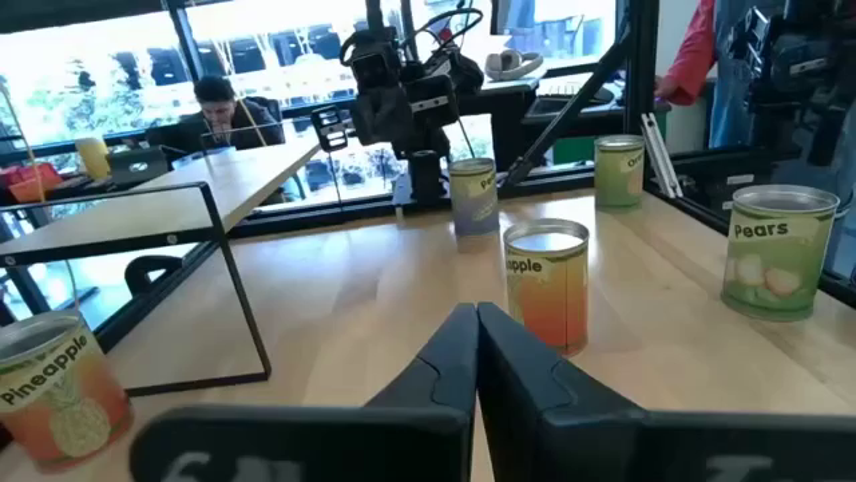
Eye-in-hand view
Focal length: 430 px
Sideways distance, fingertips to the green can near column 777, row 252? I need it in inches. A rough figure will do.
About 10 inches right, I think.
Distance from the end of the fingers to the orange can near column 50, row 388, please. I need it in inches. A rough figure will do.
Around 13 inches, I'd say.
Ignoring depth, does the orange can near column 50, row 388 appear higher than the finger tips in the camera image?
No.
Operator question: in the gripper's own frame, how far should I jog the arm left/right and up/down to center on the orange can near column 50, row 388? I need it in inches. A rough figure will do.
It's 11 inches left and 5 inches down in the gripper's frame.
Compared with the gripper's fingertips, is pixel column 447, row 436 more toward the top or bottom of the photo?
Pixel column 447, row 436 is closer to the bottom edge than the gripper's fingertips.
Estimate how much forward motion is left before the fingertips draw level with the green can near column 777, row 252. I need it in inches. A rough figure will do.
That'd be 9 inches.
